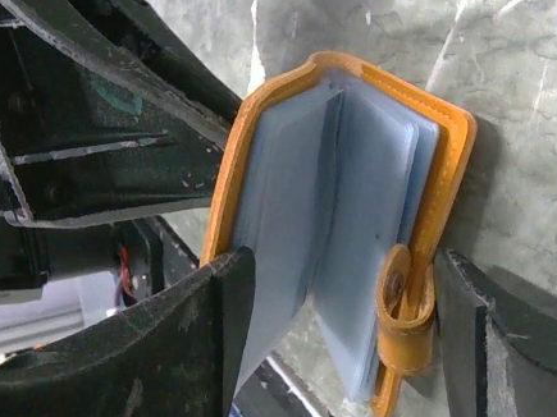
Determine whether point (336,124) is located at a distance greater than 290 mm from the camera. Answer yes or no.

no

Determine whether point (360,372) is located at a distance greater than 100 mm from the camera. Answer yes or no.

yes

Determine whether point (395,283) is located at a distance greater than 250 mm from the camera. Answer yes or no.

no

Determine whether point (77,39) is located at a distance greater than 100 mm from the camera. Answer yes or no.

yes

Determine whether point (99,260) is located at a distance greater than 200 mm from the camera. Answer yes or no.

yes

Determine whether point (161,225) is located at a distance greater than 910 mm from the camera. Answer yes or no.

no

